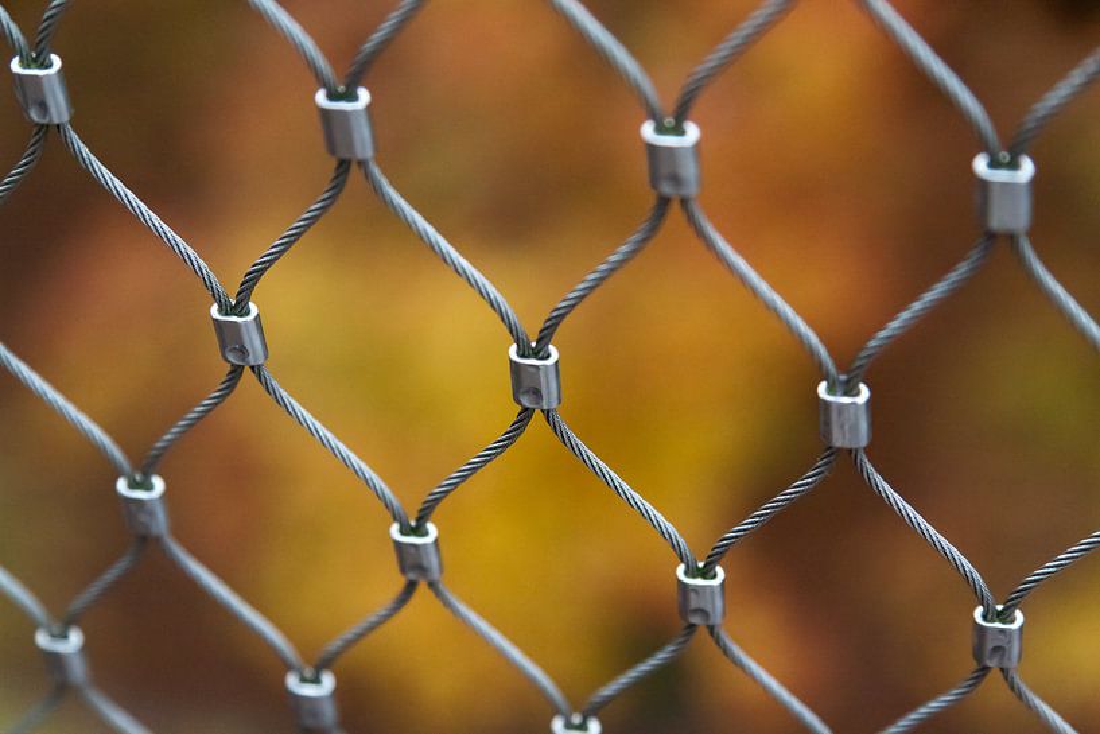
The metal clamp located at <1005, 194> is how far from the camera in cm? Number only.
21.8
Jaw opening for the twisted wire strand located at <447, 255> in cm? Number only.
0.2
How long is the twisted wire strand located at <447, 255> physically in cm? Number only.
3.2
